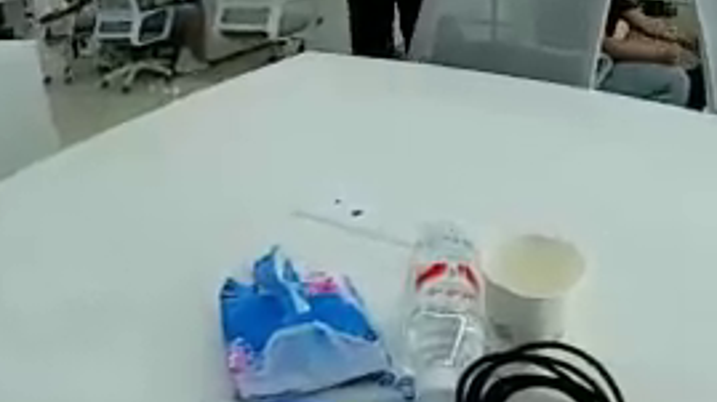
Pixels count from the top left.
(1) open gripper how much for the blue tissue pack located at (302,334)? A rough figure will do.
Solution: 10 cm
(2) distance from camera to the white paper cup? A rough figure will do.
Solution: 39 cm
